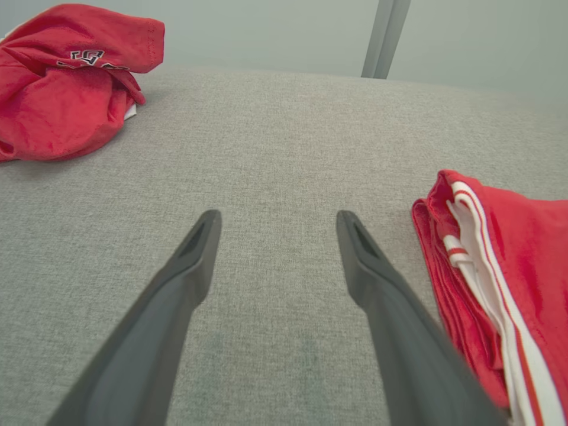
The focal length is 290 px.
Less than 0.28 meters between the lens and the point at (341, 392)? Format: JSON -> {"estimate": true}
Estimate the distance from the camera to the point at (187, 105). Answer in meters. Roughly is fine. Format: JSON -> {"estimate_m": 0.29}
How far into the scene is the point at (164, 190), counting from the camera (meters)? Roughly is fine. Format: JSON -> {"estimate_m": 0.20}
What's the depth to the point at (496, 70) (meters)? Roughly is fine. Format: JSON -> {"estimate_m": 0.68}
